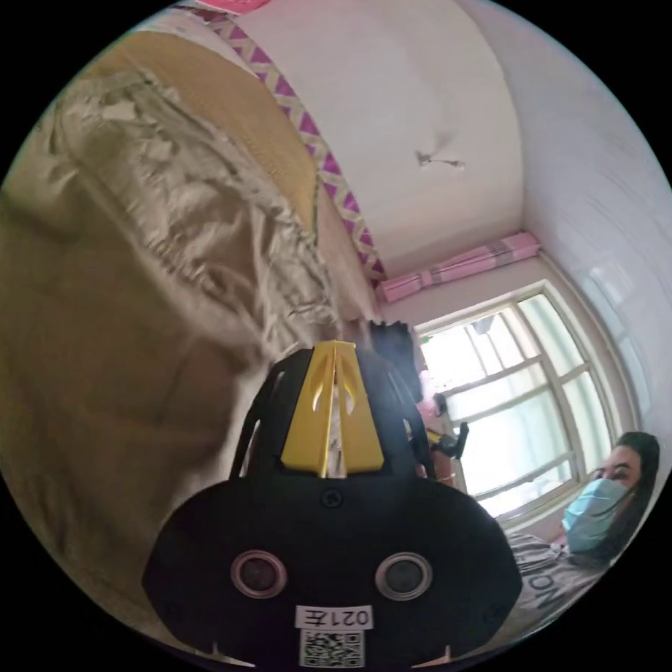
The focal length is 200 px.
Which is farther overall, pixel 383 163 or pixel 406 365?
pixel 383 163

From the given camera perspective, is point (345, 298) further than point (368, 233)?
No

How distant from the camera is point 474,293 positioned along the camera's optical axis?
2573 mm

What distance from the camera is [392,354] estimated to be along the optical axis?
4.055 ft

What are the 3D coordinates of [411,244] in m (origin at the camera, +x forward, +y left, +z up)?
(2.832, -1.131, 1.392)

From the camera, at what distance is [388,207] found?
2385 millimetres

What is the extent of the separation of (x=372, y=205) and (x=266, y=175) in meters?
2.210

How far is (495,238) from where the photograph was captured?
260.7cm

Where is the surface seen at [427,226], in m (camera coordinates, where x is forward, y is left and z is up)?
(2.580, -1.311, 1.587)

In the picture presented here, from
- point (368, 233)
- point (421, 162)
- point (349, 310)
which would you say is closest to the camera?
point (349, 310)

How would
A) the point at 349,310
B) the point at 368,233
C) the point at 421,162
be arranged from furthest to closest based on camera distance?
the point at 368,233
the point at 421,162
the point at 349,310

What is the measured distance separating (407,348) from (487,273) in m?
2.523

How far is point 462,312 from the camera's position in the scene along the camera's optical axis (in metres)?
2.599

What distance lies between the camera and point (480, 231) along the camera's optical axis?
253.6 centimetres

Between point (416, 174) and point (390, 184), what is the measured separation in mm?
371

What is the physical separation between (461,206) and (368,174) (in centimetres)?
140.7

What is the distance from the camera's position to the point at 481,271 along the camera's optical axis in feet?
8.626

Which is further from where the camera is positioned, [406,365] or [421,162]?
[421,162]

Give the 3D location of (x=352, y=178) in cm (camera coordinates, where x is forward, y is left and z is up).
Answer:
(206.4, -18.5, 189.4)

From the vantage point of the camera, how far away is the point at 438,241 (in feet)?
9.072

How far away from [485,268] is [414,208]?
4.736 feet

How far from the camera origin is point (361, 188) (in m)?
2.173

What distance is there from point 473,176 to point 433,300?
188.8 cm
